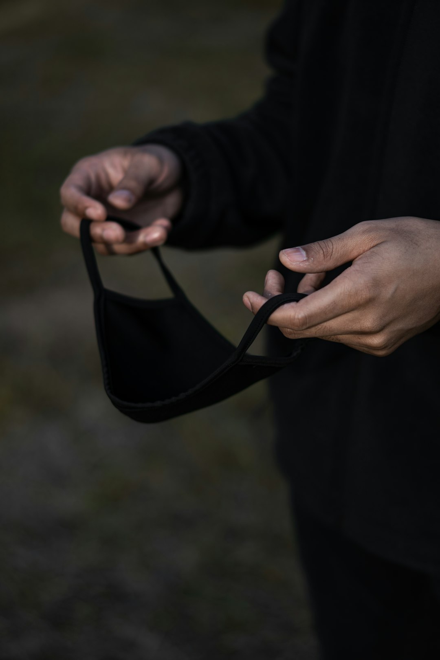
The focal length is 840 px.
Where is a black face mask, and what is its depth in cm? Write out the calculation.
Location: (171, 347)
Endpoints: (94, 315), (266, 377)
Apparent span = √((266 - 94)² + (377 - 315)²) = 183 px
Real span ≈ 15.0 cm
Distance = focal length · real span / apparent span = 840 · 15.0 / 183 = 68.9 cm
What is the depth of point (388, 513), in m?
0.706
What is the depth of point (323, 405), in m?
0.752
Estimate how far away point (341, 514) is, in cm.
74.7
